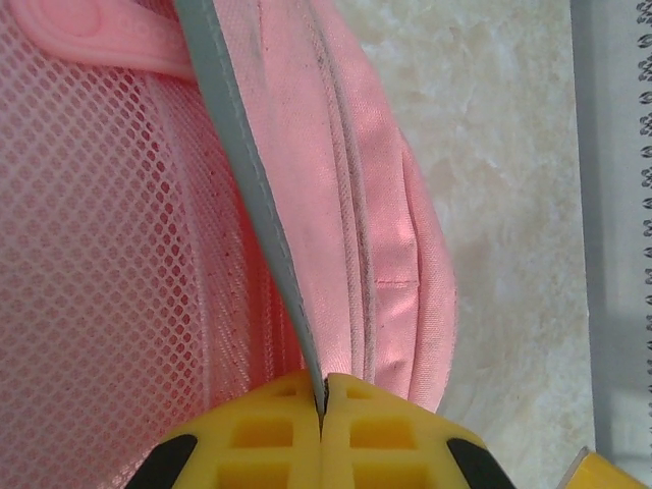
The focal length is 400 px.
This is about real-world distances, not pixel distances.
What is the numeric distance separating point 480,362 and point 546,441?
0.17m

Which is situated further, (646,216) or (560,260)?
(646,216)

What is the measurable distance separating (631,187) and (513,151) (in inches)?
9.06

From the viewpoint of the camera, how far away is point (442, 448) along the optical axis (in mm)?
61

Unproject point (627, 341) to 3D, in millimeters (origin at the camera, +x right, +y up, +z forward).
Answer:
(397, -121, 511)

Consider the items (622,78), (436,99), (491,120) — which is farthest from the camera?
(622,78)

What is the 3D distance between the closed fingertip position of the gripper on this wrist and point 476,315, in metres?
0.27

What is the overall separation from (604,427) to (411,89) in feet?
1.87

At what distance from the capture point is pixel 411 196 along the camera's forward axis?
15.8 centimetres

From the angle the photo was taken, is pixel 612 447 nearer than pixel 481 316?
No

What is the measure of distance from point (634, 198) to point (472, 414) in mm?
347

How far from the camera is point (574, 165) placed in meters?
0.43

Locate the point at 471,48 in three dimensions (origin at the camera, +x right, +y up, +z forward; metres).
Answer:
(0.119, 0.156, 0.310)

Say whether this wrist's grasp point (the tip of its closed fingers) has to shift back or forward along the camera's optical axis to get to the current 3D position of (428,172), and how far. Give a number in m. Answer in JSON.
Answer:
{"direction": "forward", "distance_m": 0.190}

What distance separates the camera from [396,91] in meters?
0.26

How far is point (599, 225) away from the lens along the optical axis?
0.50 m

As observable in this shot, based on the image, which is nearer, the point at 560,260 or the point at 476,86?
the point at 476,86

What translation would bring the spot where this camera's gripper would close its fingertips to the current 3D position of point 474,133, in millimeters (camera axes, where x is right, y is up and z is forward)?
(122, 125, 222)

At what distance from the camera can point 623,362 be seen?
520 mm

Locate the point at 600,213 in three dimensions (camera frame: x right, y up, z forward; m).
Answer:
(0.355, 0.043, 0.500)

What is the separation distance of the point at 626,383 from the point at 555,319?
21.5 cm

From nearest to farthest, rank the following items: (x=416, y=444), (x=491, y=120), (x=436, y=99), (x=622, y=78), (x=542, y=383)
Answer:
(x=416, y=444) → (x=436, y=99) → (x=491, y=120) → (x=542, y=383) → (x=622, y=78)

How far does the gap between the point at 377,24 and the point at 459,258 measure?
0.576ft

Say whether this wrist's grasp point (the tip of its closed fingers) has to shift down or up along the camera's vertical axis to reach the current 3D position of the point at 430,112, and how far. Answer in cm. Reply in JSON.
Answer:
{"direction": "up", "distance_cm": 13.0}

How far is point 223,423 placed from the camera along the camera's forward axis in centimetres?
6.8

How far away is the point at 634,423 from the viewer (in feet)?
1.73

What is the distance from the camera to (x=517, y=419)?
376mm
